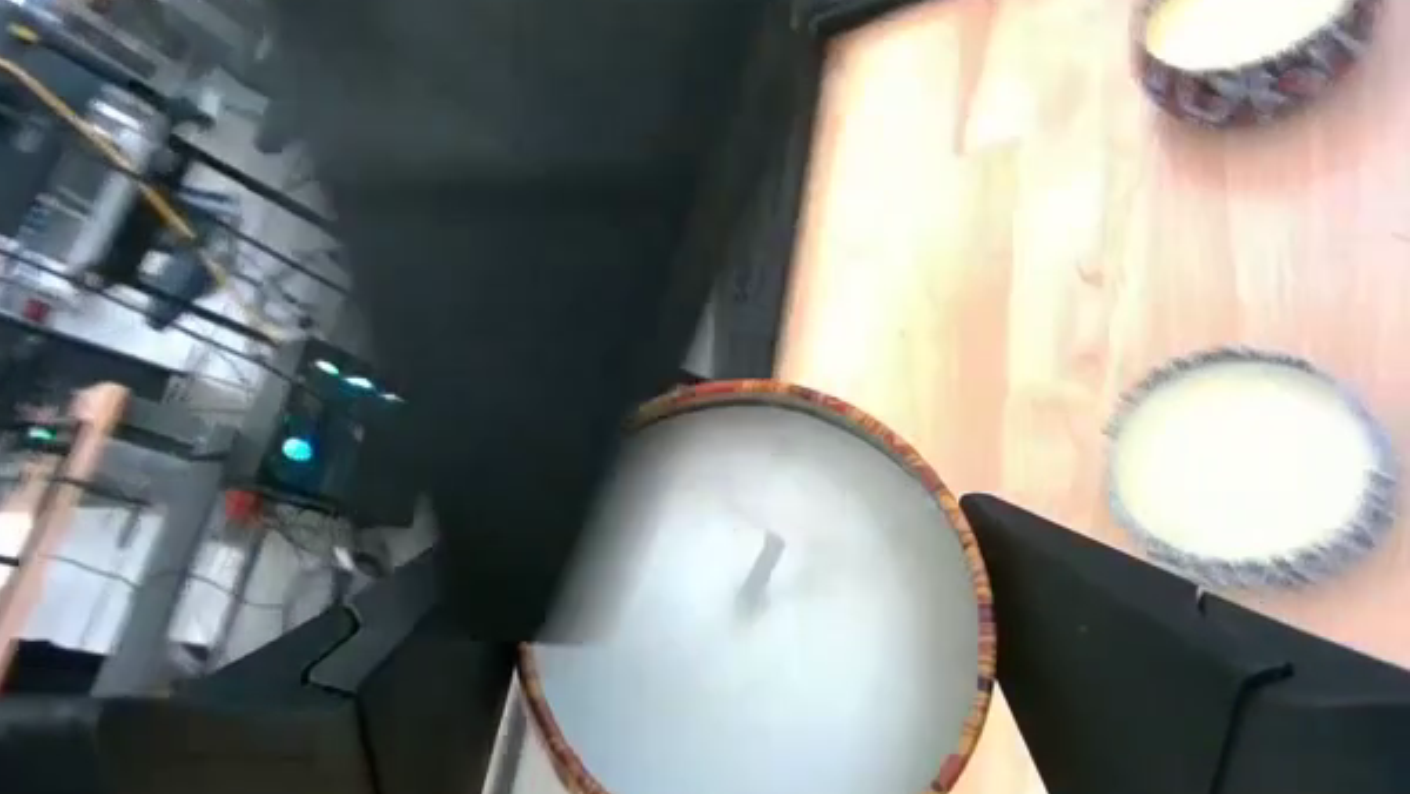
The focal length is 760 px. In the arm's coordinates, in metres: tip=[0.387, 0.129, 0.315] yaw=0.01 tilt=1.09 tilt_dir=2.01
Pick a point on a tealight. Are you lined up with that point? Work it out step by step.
Tealight: at (753, 595)
Spot straight below the gripper: (733, 528)
Gap right in the image ≈ 0.006 m
Gap up in the image ≈ -0.012 m
Image right, in the arm's axes = (cos(yaw), sin(yaw)) = (cos(0.01), sin(0.01)) = (1.000, 0.010)
Image up, in the arm's axes = (-sin(yaw), cos(yaw)) = (-0.010, 1.000)
Move = gap right × image right + gap up × image up = 0.006 × (1.000, 0.010) + (-0.012) × (-0.010, 1.000) = (0.006, -0.012) m
New position = tip + move = (0.387, 0.129) + (0.006, -0.012) = (0.393, 0.117) m
Distance to move = √(0.006² + (-0.012)²) = 0.013 m
Lined up (within 0.02 m)? 0.013 < 0.02, so yes
